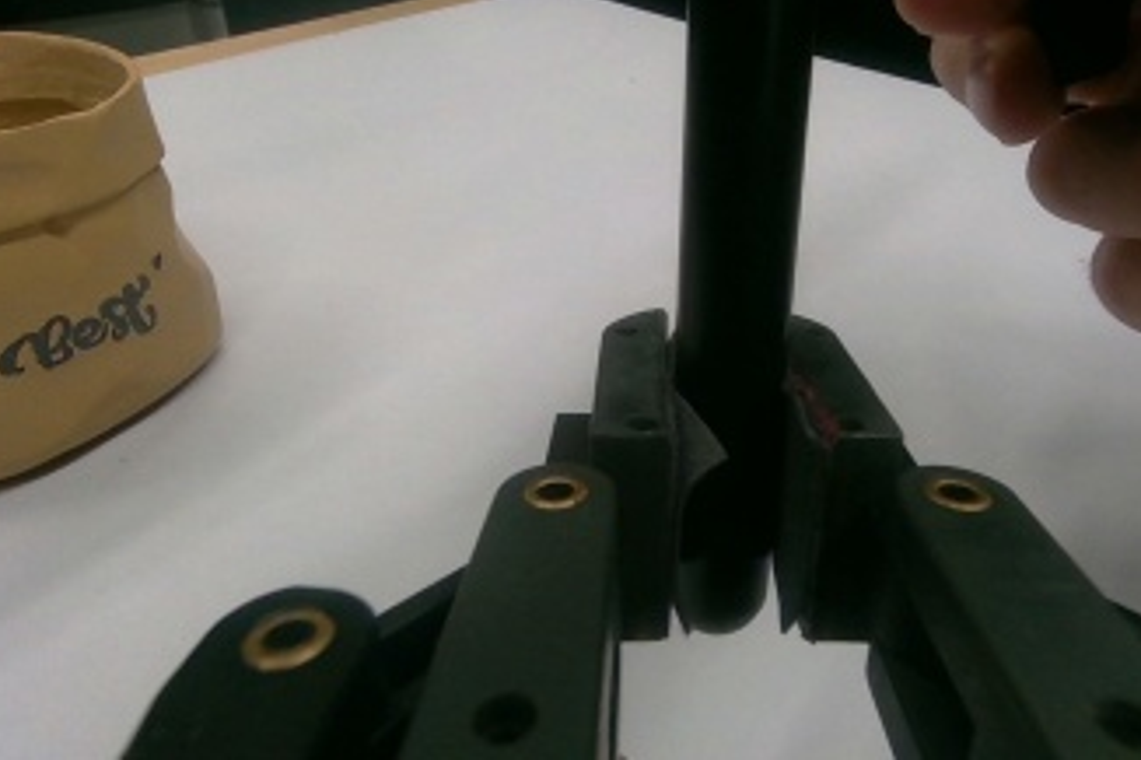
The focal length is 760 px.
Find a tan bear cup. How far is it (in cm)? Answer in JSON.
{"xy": [57, 306], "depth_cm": 16.0}
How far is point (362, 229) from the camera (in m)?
0.27
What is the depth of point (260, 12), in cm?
175.0
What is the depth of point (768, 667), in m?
0.15
